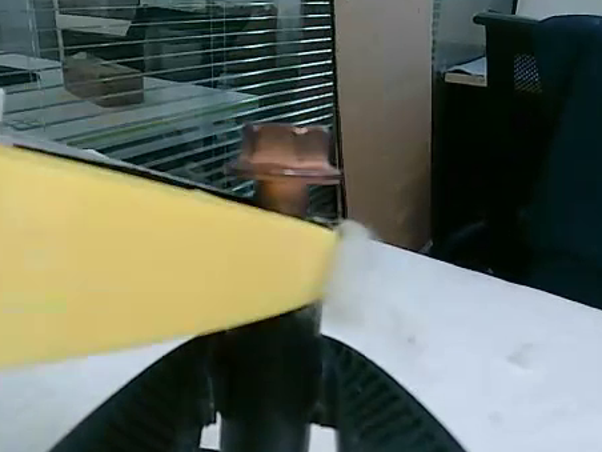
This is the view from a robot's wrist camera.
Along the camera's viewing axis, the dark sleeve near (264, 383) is 11.9 centimetres out.
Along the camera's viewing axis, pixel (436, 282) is 46.3 centimetres out.
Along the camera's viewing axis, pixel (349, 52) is 119.7 centimetres out.
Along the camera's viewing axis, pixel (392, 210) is 150.6 centimetres out.
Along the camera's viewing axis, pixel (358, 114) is 127.9 centimetres out.
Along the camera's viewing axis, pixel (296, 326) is 11.8 centimetres out.
